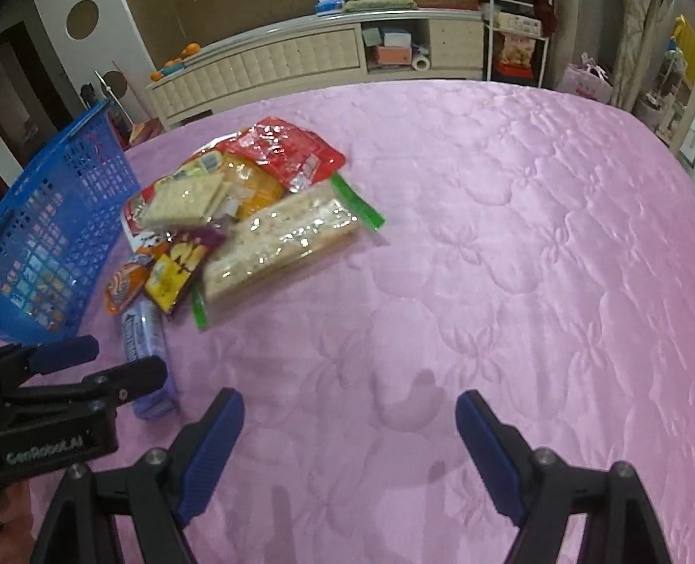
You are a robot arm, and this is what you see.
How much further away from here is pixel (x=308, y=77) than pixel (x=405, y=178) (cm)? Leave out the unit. 101.5
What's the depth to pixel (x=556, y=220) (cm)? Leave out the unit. 18.2
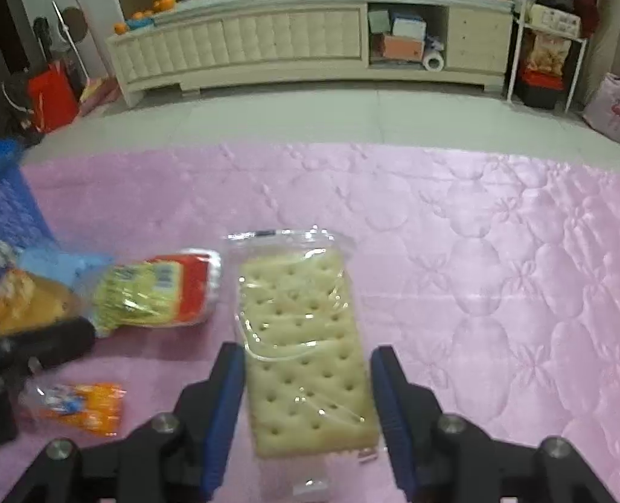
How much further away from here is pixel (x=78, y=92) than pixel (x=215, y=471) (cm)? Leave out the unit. 151.1
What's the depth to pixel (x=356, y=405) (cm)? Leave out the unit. 11.5
